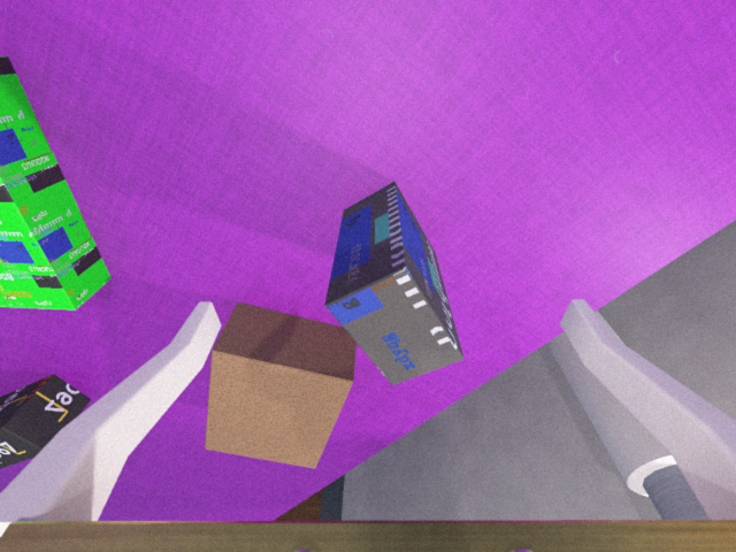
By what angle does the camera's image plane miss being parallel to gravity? 56°
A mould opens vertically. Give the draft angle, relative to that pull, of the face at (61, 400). 0°
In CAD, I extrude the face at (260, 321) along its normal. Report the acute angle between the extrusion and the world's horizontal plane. 0°
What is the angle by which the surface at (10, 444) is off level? 0°
